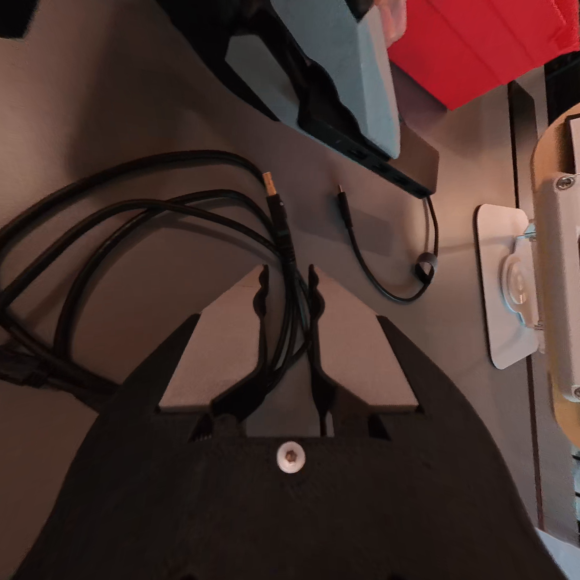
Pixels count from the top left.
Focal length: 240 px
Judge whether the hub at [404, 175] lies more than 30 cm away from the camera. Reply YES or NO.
NO.

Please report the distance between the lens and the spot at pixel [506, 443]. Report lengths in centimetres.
33.3

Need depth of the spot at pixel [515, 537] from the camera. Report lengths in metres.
0.043

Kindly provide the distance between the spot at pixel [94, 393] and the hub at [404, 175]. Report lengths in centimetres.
21.0

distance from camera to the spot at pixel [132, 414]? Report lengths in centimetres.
6.1

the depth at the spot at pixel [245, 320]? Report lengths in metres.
0.092

